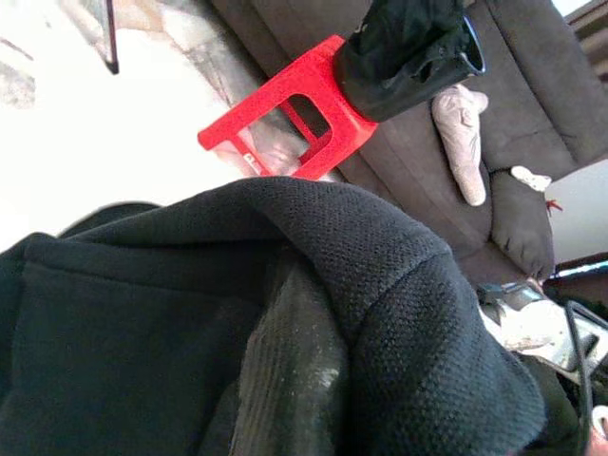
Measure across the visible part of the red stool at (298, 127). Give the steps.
Actual span ≈ 27.2 cm
Edges: (265, 83), (330, 169)
Apparent span = √((330 - 265)² + (169 - 83)²) = 108 px
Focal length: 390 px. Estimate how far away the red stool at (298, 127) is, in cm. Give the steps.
Depth = focal length × actual span / apparent span = 390 × 27.2 / 108 = 98.2 cm
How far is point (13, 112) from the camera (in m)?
0.79
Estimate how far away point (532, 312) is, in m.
0.31
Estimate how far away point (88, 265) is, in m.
0.12
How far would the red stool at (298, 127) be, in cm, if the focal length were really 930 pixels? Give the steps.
Depth = focal length × actual span / apparent span = 930 × 27.2 / 108 = 234.2 cm
